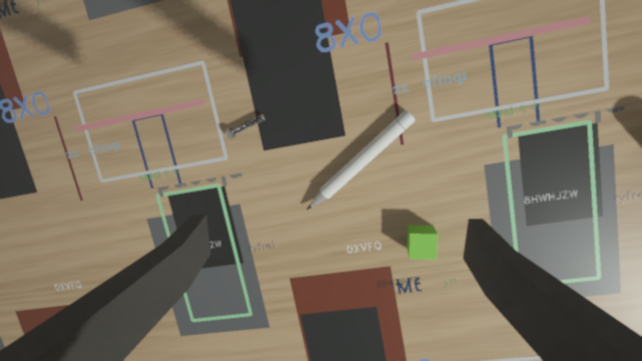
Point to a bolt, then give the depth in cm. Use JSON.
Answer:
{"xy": [243, 126], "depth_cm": 27.7}

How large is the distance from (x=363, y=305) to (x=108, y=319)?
22.9 centimetres

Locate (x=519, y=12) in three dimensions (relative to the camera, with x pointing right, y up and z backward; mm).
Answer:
(128, 109, -242)

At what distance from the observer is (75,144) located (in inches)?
12.03

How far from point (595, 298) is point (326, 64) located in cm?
25.9

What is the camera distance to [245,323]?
12.56 inches

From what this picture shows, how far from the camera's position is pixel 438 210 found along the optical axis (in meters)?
0.28

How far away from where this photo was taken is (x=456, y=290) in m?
0.29

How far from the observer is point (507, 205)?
0.27 m

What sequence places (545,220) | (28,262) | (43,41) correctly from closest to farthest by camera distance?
(545,220) < (43,41) < (28,262)

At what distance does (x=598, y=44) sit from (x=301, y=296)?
0.899 ft

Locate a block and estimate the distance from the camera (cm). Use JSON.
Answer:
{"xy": [421, 242], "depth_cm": 26.3}

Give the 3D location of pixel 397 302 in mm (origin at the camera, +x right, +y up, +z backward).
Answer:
(61, -96, -296)

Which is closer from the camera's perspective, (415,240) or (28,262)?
(415,240)

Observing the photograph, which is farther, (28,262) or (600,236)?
(28,262)

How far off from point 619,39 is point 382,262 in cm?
21.5

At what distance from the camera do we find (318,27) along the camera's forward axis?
26.1 cm

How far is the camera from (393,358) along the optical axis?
307 mm

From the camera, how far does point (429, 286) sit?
289mm

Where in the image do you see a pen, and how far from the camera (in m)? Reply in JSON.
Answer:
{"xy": [363, 157], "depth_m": 0.266}
